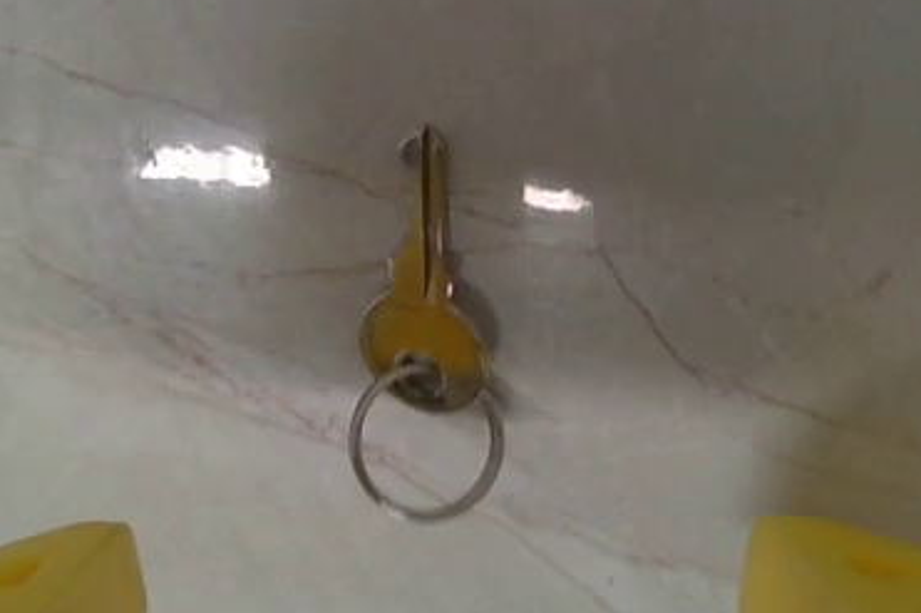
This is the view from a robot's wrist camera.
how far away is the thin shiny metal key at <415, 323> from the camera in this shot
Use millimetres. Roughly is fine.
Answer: That's 97 mm.
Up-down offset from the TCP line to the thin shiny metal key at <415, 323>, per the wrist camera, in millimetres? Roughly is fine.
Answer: About 19 mm up.
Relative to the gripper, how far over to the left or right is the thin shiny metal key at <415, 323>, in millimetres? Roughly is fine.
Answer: Should be 2 mm left.
